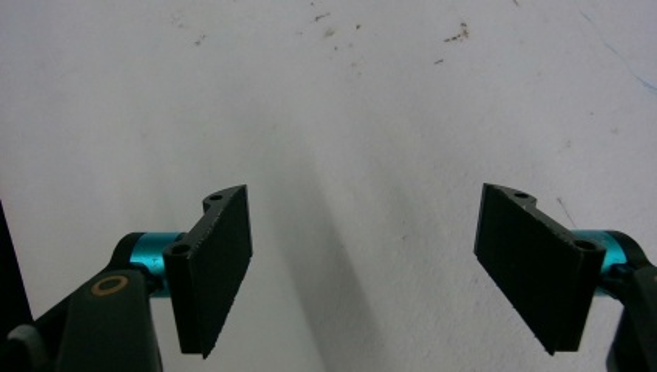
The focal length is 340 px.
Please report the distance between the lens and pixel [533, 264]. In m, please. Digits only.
0.080

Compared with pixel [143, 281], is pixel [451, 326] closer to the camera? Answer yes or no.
No.

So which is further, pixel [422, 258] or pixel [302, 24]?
pixel [302, 24]

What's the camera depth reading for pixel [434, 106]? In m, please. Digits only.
0.162

